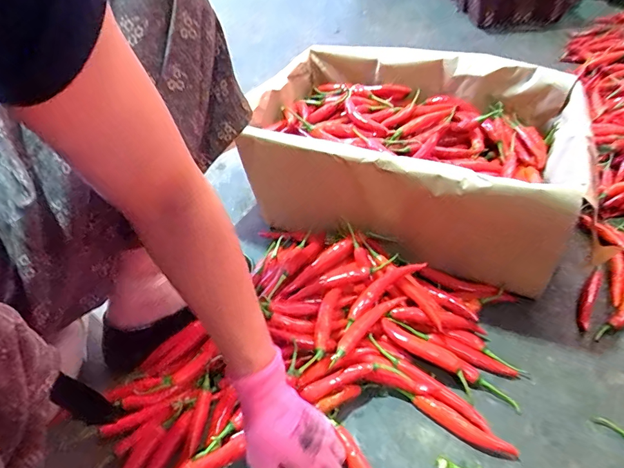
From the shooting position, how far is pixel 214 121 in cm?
49.1

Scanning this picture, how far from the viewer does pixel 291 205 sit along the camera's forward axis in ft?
2.258

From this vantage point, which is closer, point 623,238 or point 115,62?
point 115,62

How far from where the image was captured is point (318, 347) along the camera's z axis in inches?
20.74

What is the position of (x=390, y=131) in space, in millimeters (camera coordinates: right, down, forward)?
(120, -156, 646)

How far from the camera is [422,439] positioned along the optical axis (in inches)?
19.42

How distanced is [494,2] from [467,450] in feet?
4.359

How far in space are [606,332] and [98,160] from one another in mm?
642

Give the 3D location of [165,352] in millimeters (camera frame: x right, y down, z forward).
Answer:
(-197, 159, 568)

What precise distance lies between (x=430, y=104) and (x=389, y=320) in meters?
0.372

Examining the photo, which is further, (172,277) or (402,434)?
(402,434)

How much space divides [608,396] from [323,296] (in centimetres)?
37.2

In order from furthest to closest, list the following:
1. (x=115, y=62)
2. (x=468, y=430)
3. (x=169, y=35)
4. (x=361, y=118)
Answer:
(x=361, y=118) > (x=468, y=430) > (x=169, y=35) > (x=115, y=62)

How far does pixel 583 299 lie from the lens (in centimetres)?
63.6

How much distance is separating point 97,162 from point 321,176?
37.0 centimetres

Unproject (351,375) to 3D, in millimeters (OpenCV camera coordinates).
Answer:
(49, 176, 524)

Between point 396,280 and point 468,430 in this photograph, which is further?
point 396,280

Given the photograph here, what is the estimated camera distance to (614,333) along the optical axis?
0.576 metres

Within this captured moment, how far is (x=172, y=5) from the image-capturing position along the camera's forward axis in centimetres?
36.9

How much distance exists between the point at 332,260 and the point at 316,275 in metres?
0.033

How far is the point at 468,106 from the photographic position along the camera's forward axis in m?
0.717

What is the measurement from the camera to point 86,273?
439 mm

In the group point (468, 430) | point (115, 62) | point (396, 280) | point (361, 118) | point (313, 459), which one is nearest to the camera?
point (115, 62)
